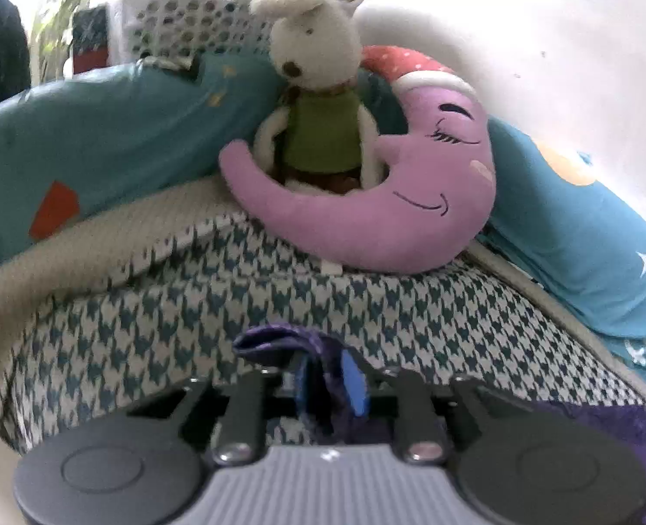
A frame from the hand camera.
How far is the spot at (x=277, y=4) away from the spot at (x=95, y=218)? Give it in centimeters.
26.1 cm
Pick the farther one: the spot at (x=469, y=106) or the spot at (x=95, y=218).
the spot at (x=469, y=106)
What's the depth of the spot at (x=106, y=190) in this frame? Give it in centimeters.
25.8 cm
is the spot at (x=583, y=140) behind the spot at (x=277, y=4) depth-wise
True or false?
true
The spot at (x=543, y=280) vs the spot at (x=218, y=114): how much deeper into the scene is the first? Give it in centimeters.
5.1 cm
Distance between the spot at (x=106, y=190) and the spot at (x=583, y=140) please
Give it in centimeters.
63.0 cm
